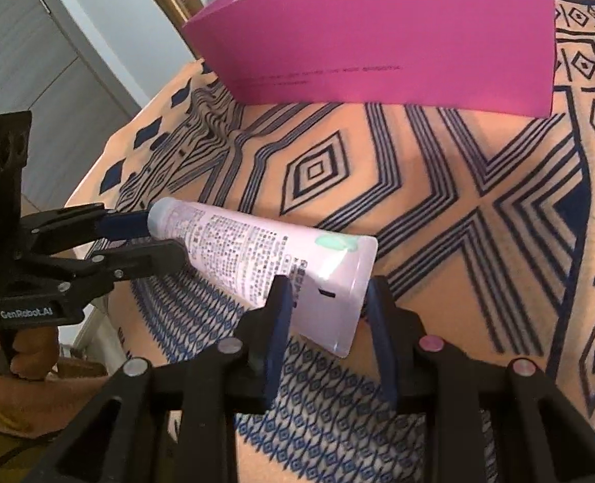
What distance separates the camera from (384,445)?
0.098 m

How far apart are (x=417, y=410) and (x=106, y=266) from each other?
14.9 cm

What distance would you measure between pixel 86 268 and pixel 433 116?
0.216 m

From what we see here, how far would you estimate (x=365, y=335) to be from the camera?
0.128 meters

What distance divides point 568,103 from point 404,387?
0.190 m

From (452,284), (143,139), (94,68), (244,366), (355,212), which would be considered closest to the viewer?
(244,366)

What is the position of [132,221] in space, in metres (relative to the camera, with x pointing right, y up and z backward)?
(-0.114, 0.011, -0.196)

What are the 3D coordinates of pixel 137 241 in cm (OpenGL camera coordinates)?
(-13.2, -0.3, -23.6)

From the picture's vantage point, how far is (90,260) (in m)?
0.136

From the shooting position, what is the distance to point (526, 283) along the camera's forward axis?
0.335ft

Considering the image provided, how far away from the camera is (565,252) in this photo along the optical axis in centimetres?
9.7

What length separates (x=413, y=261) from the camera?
0.134m

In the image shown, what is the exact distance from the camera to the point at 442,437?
0.162ft

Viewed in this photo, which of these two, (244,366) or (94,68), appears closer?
(244,366)

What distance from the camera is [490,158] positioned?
139mm

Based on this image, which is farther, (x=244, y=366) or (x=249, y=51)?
(x=249, y=51)

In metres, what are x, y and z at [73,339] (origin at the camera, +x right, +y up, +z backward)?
(-1.251, -0.576, -1.370)

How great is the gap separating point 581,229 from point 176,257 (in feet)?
0.659

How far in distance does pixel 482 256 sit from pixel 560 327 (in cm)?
4.7

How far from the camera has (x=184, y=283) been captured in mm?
197

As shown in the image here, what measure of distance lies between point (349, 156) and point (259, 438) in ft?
0.542

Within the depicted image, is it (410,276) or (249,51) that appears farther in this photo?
(249,51)

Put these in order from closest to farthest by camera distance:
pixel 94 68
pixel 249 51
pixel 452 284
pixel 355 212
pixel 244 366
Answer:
pixel 244 366 < pixel 452 284 < pixel 355 212 < pixel 249 51 < pixel 94 68
